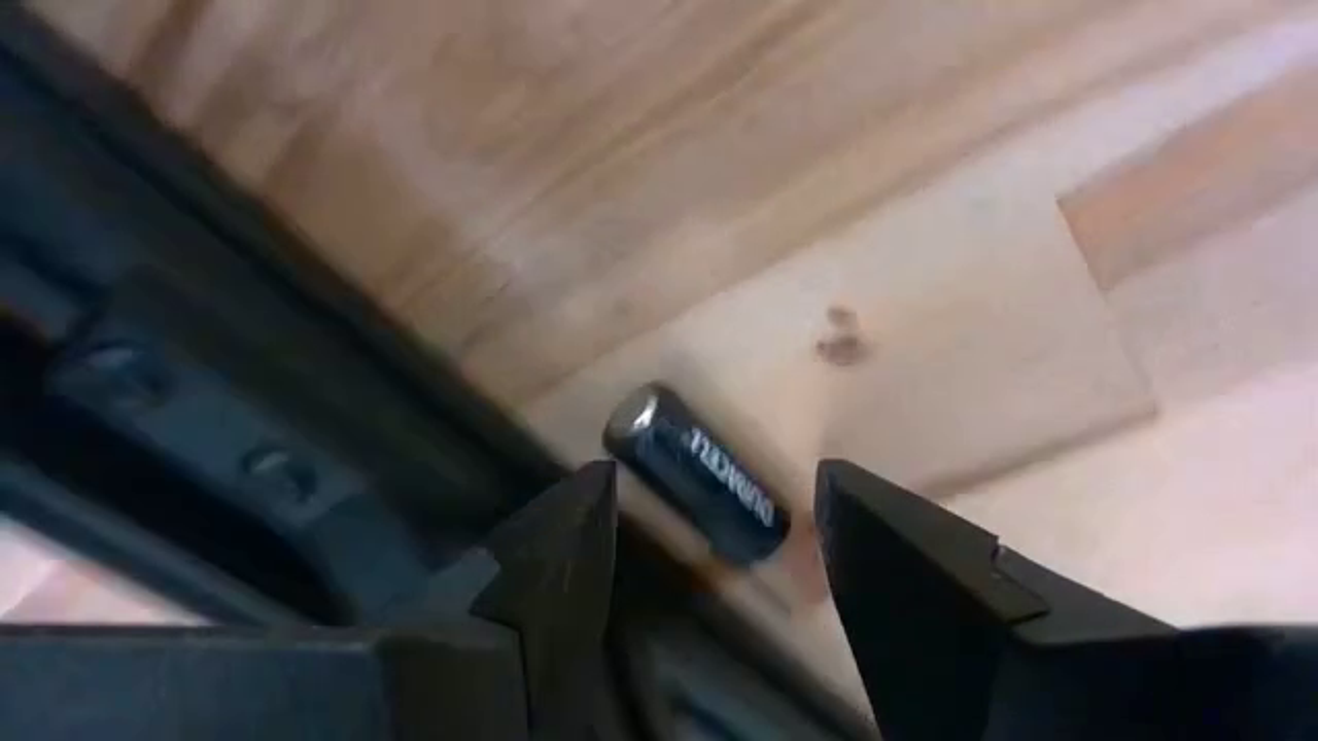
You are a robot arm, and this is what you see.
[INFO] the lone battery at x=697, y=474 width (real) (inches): 0.5
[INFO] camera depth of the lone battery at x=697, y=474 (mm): 111
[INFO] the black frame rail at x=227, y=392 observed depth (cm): 9.4
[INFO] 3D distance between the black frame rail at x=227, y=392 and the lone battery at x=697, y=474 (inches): 2.8
